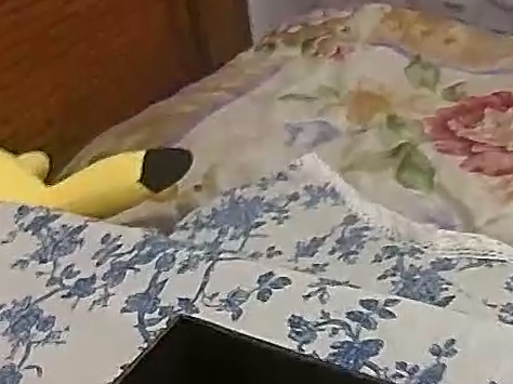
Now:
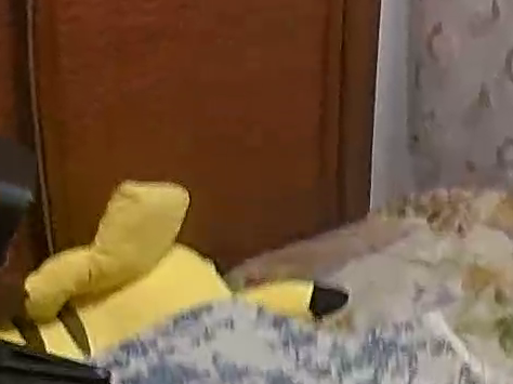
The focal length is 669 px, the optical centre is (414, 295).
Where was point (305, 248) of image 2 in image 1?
[157, 111]
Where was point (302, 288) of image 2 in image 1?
[131, 160]
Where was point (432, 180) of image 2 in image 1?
[311, 9]
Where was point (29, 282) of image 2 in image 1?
out of view
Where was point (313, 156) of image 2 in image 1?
[157, 5]
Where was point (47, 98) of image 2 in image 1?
out of view
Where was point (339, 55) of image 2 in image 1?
out of view
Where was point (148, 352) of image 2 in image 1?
out of view
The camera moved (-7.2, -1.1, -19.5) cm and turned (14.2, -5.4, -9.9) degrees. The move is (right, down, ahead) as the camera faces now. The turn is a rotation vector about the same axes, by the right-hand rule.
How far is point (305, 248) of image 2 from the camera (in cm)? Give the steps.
Match in image 1: (157, 111)
Lens distortion: too large to triangulate
Estimated depth ≈ 130.5 cm
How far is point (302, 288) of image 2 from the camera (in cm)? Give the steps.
Match in image 1: (131, 160)
Lens distortion: too large to triangulate
Estimated depth ≈ 89.2 cm
